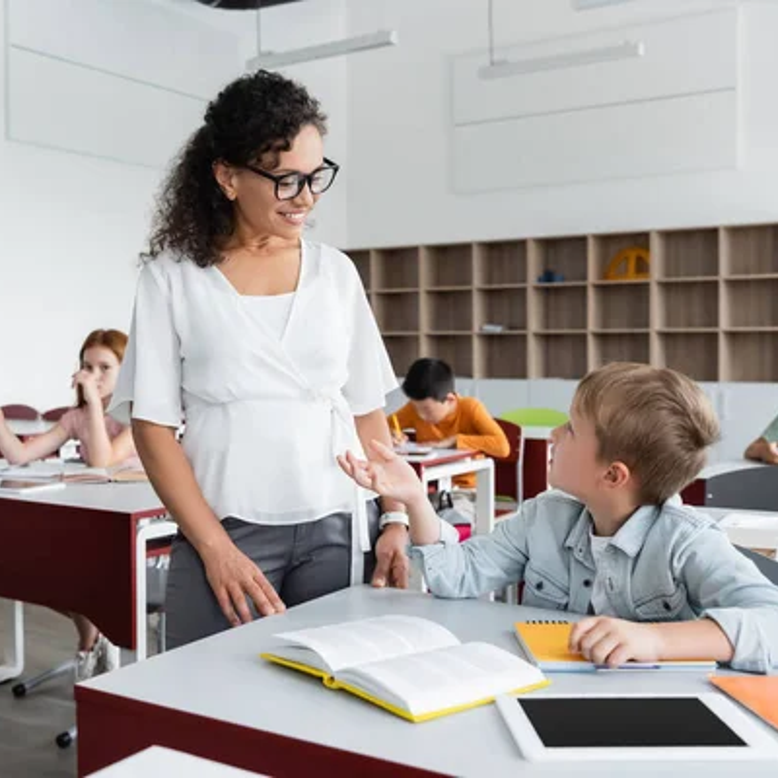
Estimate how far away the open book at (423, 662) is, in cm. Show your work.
Edge pixels: (263, 654), (547, 681)
Real span ≈ 30.7 cm
Span in pixels = √((547 − 263)² + (681 − 654)²) = 285 px
Focal length ≈ 1020 px
Distance = focal length × real span / span in pixels = 1020 × 30.7 / 285 = 109.9 cm
